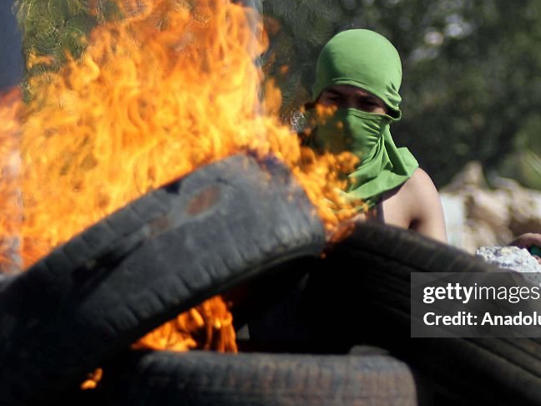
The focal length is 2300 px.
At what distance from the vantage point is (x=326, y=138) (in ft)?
27.6

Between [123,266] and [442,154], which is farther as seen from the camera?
[442,154]

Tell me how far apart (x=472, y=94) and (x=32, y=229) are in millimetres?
40751

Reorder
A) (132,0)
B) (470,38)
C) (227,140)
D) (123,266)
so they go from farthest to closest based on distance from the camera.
1. (470,38)
2. (132,0)
3. (227,140)
4. (123,266)

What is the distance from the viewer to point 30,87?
11802 mm

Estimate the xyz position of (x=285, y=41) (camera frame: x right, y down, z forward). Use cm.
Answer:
(12, -136, 1937)

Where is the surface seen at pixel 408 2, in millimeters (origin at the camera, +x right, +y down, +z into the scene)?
(2704, -3931, 44897)

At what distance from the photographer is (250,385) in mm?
6334

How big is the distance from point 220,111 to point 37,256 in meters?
0.92

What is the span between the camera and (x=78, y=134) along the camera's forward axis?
27.1ft

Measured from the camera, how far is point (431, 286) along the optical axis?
21.8 feet

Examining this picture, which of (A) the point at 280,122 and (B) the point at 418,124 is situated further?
(B) the point at 418,124

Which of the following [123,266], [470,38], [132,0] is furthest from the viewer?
[470,38]

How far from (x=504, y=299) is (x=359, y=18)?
38.1 m

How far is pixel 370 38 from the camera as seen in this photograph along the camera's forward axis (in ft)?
28.3

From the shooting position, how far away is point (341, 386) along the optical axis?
6460 millimetres

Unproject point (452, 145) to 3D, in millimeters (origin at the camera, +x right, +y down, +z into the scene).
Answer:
(3858, -1215, 48705)

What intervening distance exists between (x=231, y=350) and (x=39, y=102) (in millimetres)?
2873

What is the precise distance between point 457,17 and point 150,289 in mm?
42248

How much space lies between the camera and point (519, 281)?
22.1 feet

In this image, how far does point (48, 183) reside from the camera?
9150 mm

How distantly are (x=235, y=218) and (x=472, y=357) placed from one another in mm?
884
